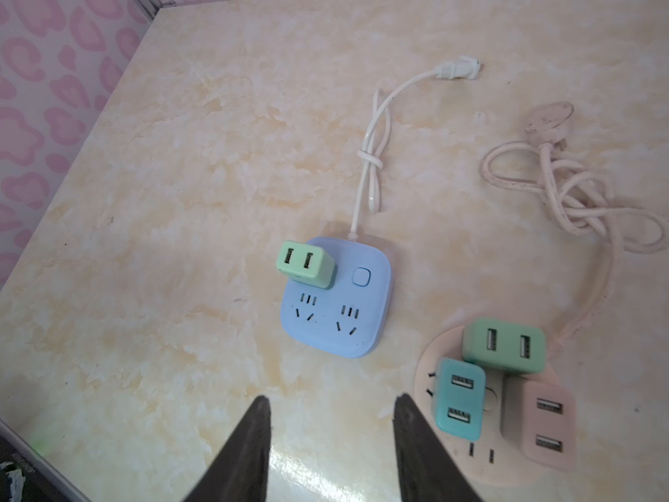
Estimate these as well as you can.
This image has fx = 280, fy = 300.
- depth of the spot at (199, 179)
I need it in meters. Round it. Reply in plain English.
- The picture puts the spot at (199, 179) at a depth of 0.40 m.
- The spot at (448, 231) farther than the spot at (486, 435) by (meters)? Round it. Reply in plain English.
- The extra depth of the spot at (448, 231) over the spot at (486, 435) is 0.08 m.
- Could you estimate how far the spot at (181, 440) is from the camera (meters)? Round it. Reply in plain English.
- The camera sees the spot at (181, 440) at a depth of 0.29 m.
- what depth is the spot at (158, 487) at
I need it in meters. Round it. Reply in plain English.
- The spot at (158, 487) appears at a camera distance of 0.28 m.
- If I'm looking through this camera, how far away is the spot at (588, 242) (meters)? Round it. Reply in plain English.
- From the lens, the spot at (588, 242) is about 0.25 m away.
- What depth does the camera see the spot at (441, 270) at (meters)? Round it. Reply in plain English.
- The estimated depth of the spot at (441, 270) from the camera is 0.27 m.
- need distance the spot at (441, 270) to the spot at (448, 231)
I need it in meters. Round it. Reply in plain English.
- The distance of the spot at (441, 270) from the spot at (448, 231) is about 0.04 m.
